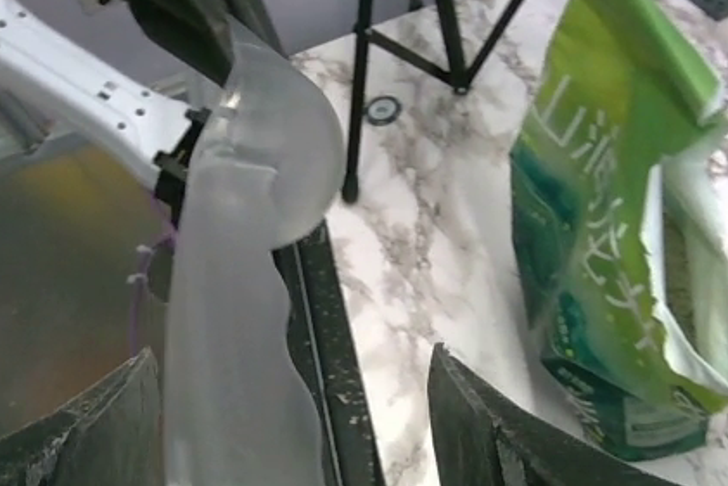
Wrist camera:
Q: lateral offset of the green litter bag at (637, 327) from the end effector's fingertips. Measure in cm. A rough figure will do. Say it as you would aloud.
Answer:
Sixteen centimetres to the right.
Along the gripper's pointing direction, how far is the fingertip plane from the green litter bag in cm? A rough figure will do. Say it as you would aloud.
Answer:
Eleven centimetres.
